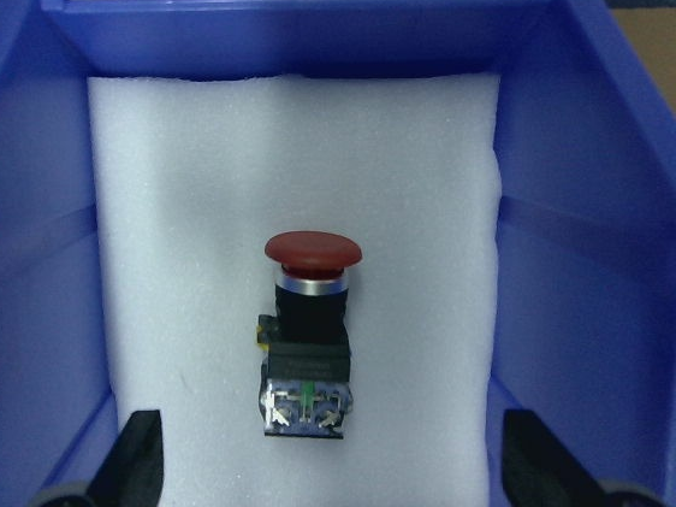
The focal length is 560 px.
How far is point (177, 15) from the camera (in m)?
0.19
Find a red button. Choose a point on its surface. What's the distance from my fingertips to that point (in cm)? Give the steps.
Where the fingertips would meet: pixel (337, 419), depth: about 16.0 cm
Red button: pixel (308, 254), depth: about 20.6 cm
Forward = object depth - fingertip depth = 20.6 - 16.0 = 4.6 cm
Right of the fingertips: about -0.7 cm
Down from the fingertips: about -4.5 cm
Total distance = sqrt(forward^2 + right^2 + down^2) = sqrt(4.6^2 + (-0.7)^2 + (-4.5)^2) = 6.5 cm
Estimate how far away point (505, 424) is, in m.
0.14
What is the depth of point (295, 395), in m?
0.21
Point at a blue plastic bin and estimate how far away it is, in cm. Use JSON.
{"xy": [11, 416], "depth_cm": 17.1}
